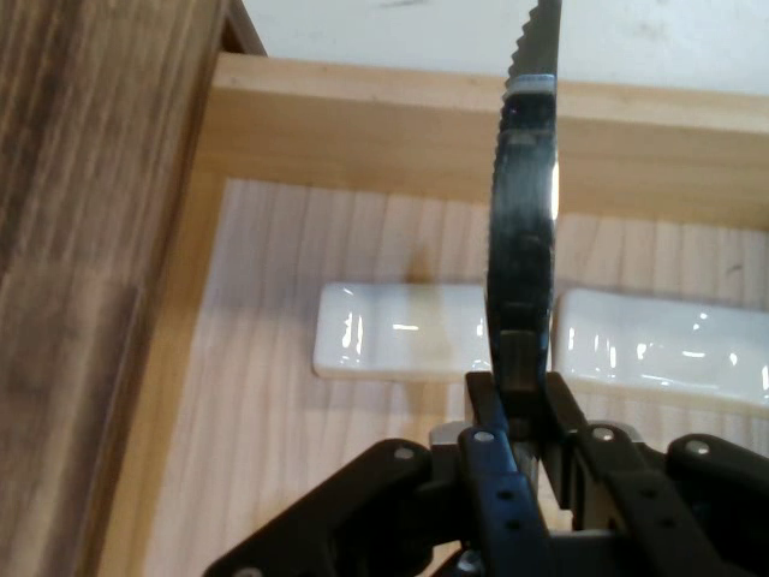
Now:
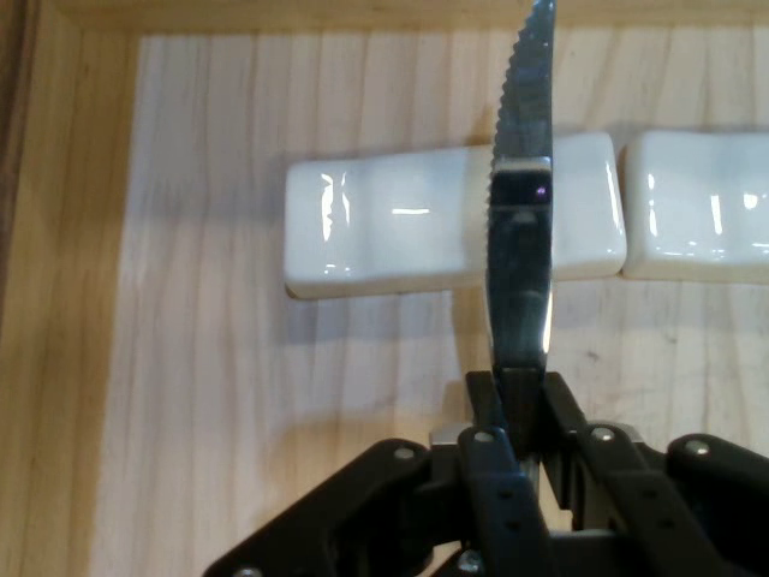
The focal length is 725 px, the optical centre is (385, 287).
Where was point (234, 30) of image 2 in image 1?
[295, 183]
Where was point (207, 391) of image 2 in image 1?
[246, 439]
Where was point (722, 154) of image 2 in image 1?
[622, 310]
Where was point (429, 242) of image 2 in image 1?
[416, 348]
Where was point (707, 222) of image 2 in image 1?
[607, 357]
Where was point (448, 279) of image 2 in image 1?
[428, 376]
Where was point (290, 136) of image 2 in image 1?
[326, 261]
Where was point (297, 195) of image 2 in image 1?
[328, 306]
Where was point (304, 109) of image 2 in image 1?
[338, 243]
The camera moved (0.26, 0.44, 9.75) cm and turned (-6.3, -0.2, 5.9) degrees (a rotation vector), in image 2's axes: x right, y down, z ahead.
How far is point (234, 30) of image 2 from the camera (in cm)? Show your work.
In image 1: (295, 183)
Lens distortion: small
With the camera's turn undone = (295, 183) rotated by (6.3, 0.2, -5.9) degrees = (281, 110)
Parallax in y = 110 - 30 = 80 px
Pixels from centre = 110 - 287 = -177 px
Depth = (focal length × move down - pixels from centre × move ahead) / parallax = (725 × 0.44 - (-177) × 9.75) / 80 = (319 - (-1725.75)) / 80 = 2044.75 / 80 = 25.6 cm
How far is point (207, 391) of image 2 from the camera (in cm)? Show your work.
In image 1: (246, 439)
Lens distortion: small
With the camera's turn undone = (246, 439) rotated by (6.3, 0.2, -5.9) degrees = (263, 370)
Parallax in x = 263 - 207 = 56 px
Pixels from centre = 263 - 385 = -122 px
Depth = (focal length × move right - pixels from centre × move ahead) / parallax = (725 × 0.26 - (-122) × 9.75) / 56 = (188.5 - (-1189.5)) / 56 = 1378 / 56 = 24.6 cm
